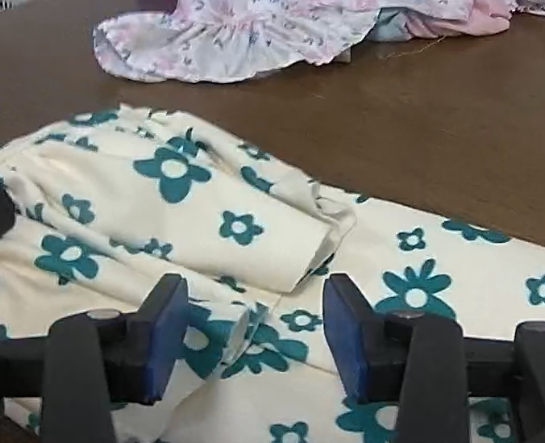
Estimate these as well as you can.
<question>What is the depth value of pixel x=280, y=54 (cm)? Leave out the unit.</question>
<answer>38.4</answer>
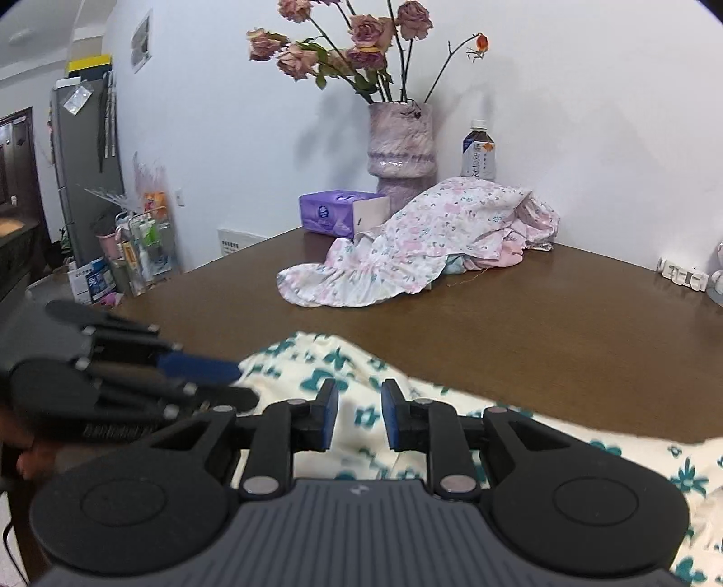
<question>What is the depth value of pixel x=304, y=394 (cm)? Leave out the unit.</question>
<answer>19.4</answer>
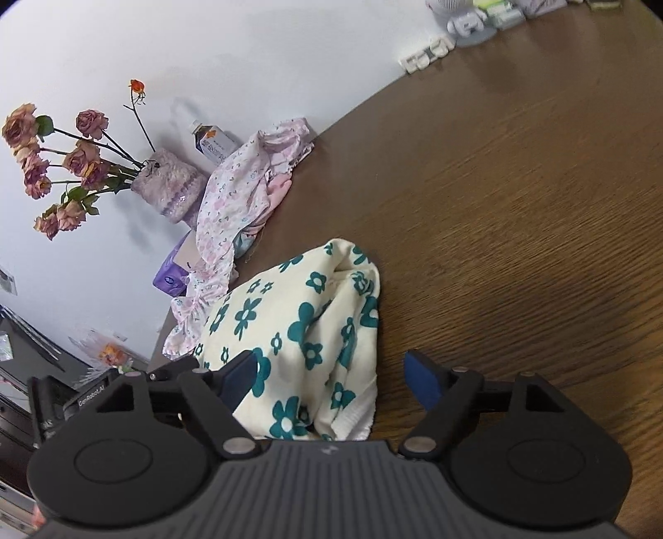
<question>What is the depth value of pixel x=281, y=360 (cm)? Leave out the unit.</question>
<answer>16.0</answer>
